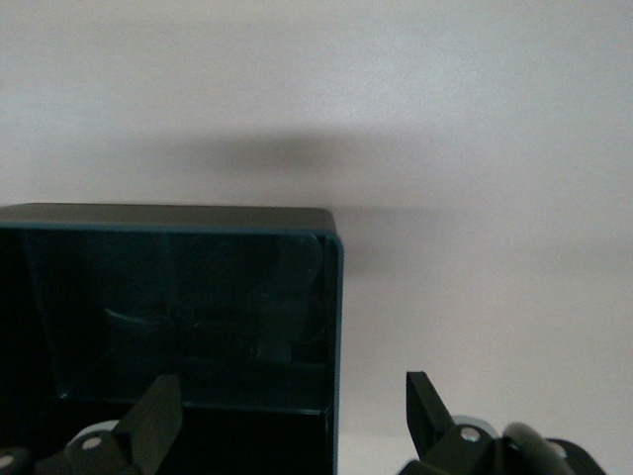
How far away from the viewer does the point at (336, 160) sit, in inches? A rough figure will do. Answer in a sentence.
The depth of the point at (336, 160) is 13 inches.
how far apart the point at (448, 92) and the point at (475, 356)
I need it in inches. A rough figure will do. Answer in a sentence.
The estimated distance from the point at (475, 356) to the point at (448, 92) is 10 inches.
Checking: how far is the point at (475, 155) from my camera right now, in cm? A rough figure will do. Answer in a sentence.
The point at (475, 155) is at a depth of 32 centimetres.
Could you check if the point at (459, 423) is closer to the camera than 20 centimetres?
yep
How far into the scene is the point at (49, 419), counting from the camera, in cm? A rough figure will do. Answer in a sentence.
From the lens, the point at (49, 419) is about 37 centimetres away.
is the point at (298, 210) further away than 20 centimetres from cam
yep
